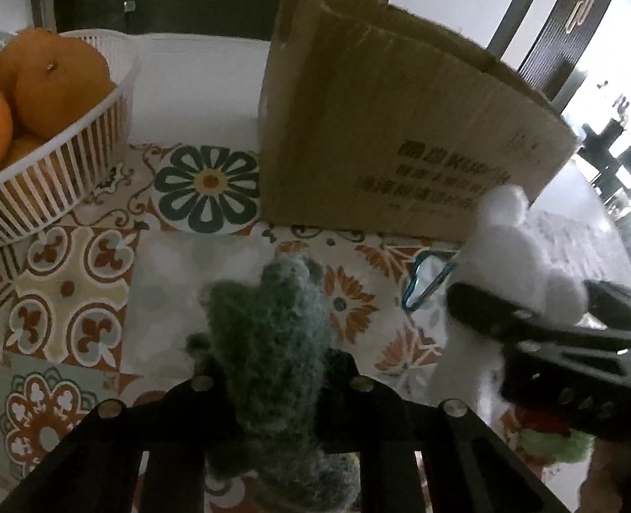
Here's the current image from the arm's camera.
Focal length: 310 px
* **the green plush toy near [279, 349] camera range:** 7.5 centimetres
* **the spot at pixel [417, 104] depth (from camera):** 13.9 centimetres
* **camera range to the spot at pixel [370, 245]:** 24.1 centimetres
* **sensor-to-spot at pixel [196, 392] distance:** 7.4 centimetres
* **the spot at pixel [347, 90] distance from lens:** 13.0 centimetres
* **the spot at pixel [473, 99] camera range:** 13.6 centimetres
